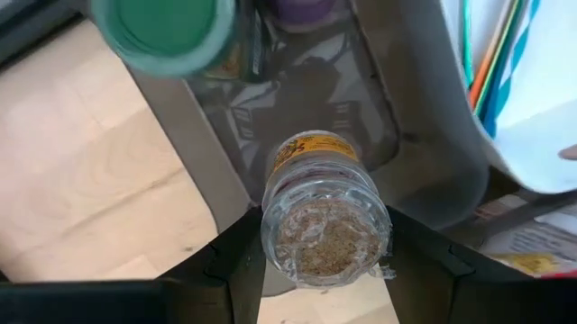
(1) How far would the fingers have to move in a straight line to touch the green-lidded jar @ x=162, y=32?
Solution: The distance separating the green-lidded jar @ x=162, y=32 from the fingertips is 8.0 cm.
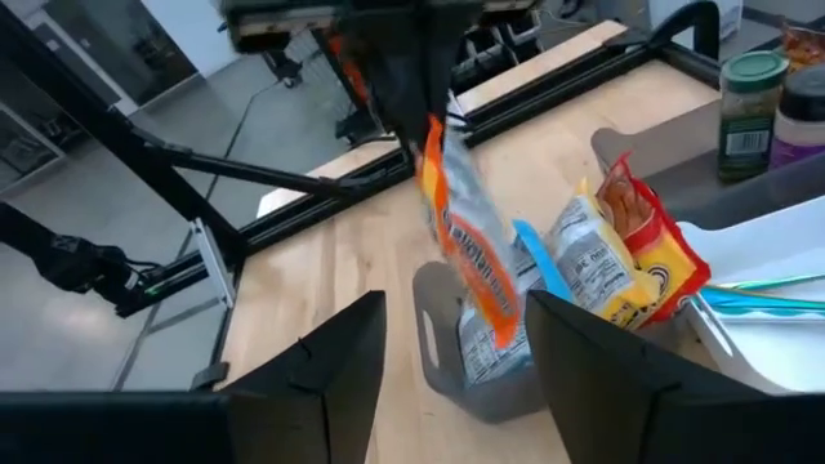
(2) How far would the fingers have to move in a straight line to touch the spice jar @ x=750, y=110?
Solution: The distance separating the spice jar @ x=750, y=110 from the fingertips is 38.1 cm.
